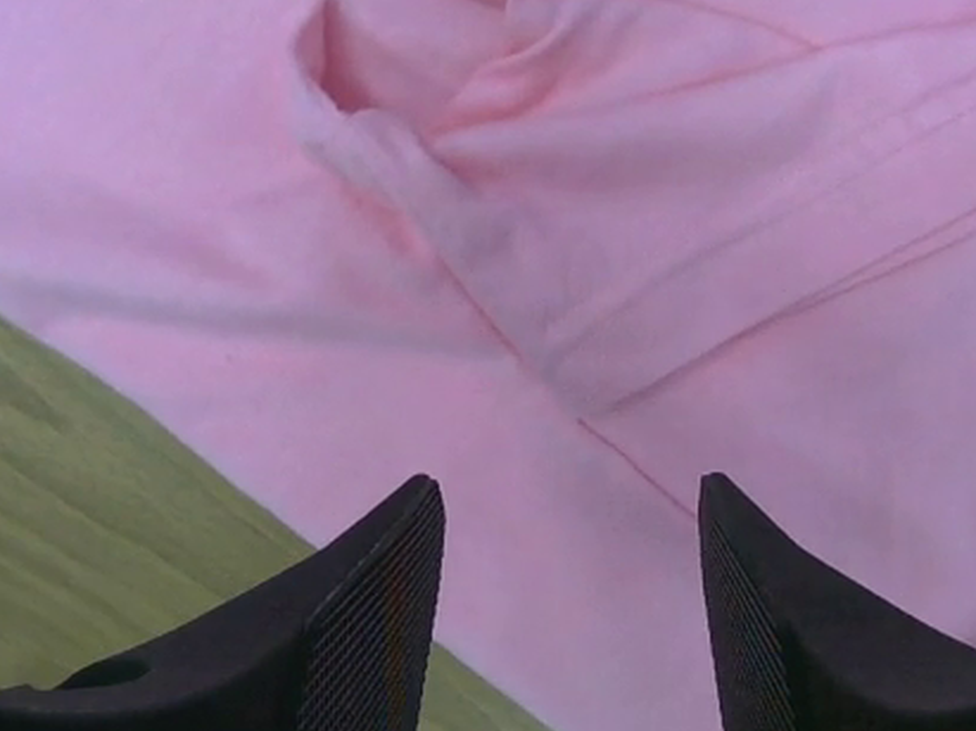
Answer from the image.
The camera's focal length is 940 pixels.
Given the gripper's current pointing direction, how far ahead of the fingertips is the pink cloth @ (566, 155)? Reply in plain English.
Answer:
About 82mm.
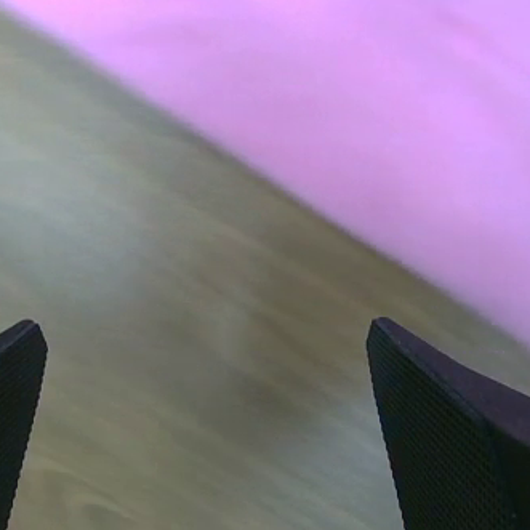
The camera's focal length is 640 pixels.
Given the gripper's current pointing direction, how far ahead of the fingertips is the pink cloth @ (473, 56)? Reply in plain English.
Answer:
About 75mm.
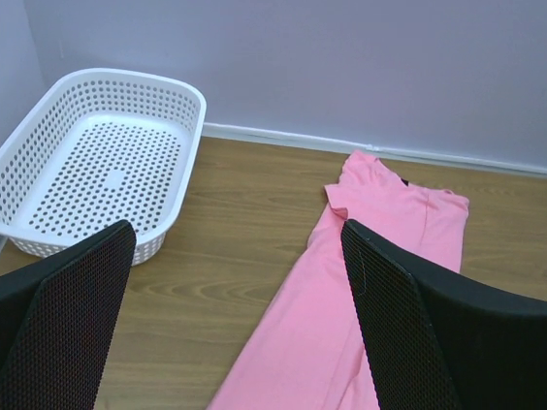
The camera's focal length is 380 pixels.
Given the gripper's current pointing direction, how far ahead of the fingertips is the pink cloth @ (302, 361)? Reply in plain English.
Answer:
About 34mm.
